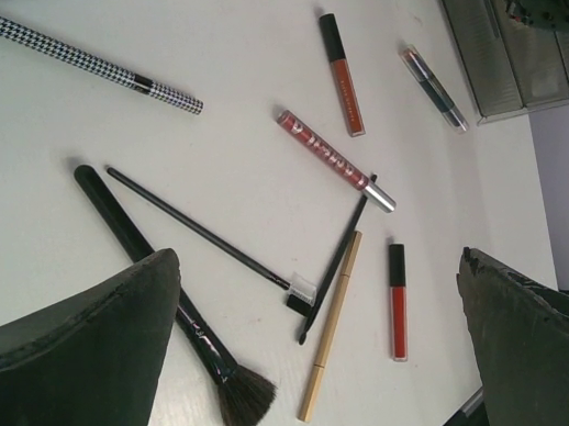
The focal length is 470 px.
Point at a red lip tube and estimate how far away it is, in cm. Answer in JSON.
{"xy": [290, 123], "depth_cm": 35.2}
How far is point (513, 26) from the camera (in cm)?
50.4
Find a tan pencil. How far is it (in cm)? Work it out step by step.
Position in the image: (325, 344)
Opposite edges: (303, 420), (356, 232)
Size in pixels = √((356 - 303)² + (420 - 232)²) = 195 px
True size ≈ 15.1 cm
Depth = focal length × true size / size in pixels = 470 × 15.1 / 195 = 36.4 cm
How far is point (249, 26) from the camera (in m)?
0.344
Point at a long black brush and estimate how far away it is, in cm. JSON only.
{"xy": [244, 388], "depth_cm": 29.9}
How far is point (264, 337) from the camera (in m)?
0.327
